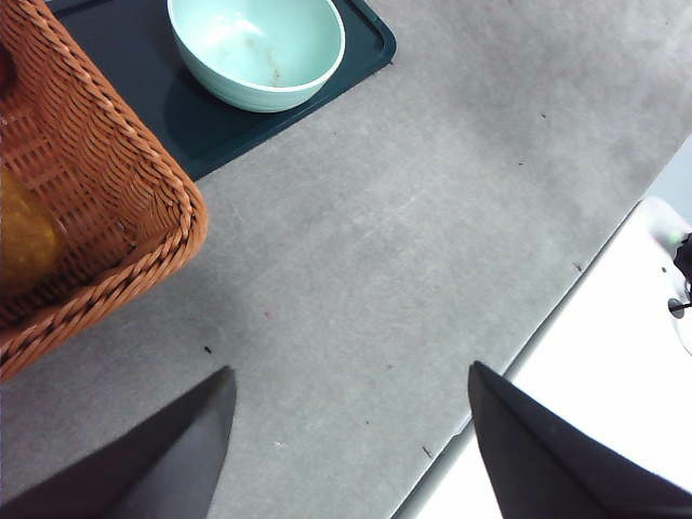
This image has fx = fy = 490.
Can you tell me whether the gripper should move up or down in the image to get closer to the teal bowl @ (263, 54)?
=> Up.
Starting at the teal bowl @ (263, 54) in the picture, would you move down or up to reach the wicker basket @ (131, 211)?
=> Down.
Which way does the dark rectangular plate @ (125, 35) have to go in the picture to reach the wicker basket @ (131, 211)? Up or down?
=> Down.
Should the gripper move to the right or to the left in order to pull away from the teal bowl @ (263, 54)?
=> Right.
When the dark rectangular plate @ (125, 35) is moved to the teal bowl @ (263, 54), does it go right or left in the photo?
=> Right.
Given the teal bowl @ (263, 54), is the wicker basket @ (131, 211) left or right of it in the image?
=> Left.
